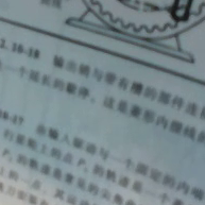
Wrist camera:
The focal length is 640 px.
Checking point (x=172, y=14) against point (x=22, y=161), the one with less depth is point (x=172, y=14).
In this image, the depth of point (x=57, y=39) is roughly 147 millimeters.
The z-distance from the camera to the page at (x=114, y=144) is 147 millimeters.
The distance between the camera and point (x=171, y=90) comes out to 139 millimeters.
Taking depth into account, the page at (x=114, y=144) and point (x=22, y=161) are 25 millimeters apart.
Point (x=124, y=20) lies at roughly 140 millimeters from the camera.
